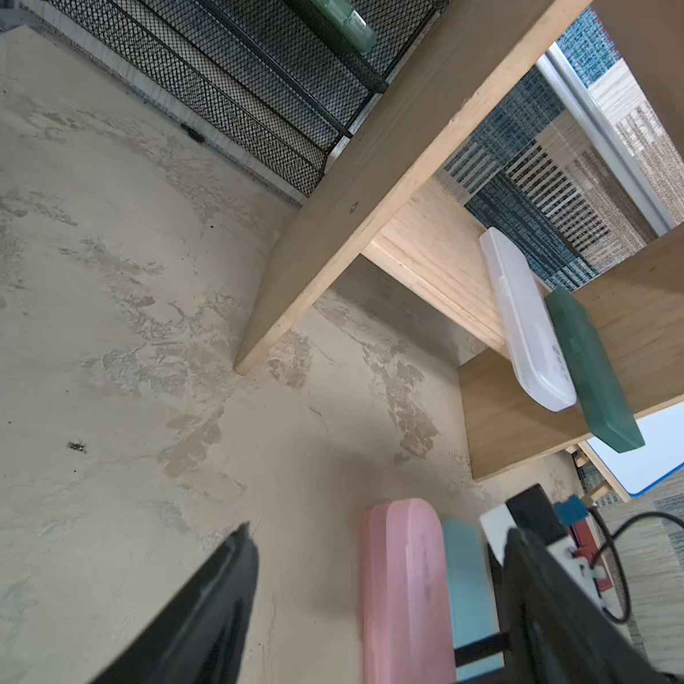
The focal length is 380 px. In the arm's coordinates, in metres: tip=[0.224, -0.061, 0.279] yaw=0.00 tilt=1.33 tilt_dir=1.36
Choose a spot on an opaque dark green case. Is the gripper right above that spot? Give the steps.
Opaque dark green case: at (602, 397)
Where the gripper would land: (108, 664)
Offset right in the picture ~ 0.316 m
Offset up in the picture ~ 0.201 m
Picture right, in the arm's axes = (cos(yaw), sin(yaw)) = (cos(0.00), sin(0.00)) = (1.000, 0.000)
Picture up, in the arm's axes = (-sin(yaw), cos(yaw)) = (0.000, 1.000)
Move = offset right * picture right + offset up * picture up = 0.316 * (1.000, 0.000) + 0.201 * (0.000, 1.000) = (0.316, 0.201) m
Target = tip + move = (0.224, -0.061) + (0.316, 0.201) = (0.540, 0.140) m
Length of the move = sqrt(0.316**2 + 0.201**2) = 0.375 m
Lined up (within 0.02 m)? 0.375 >= 0.02, so no
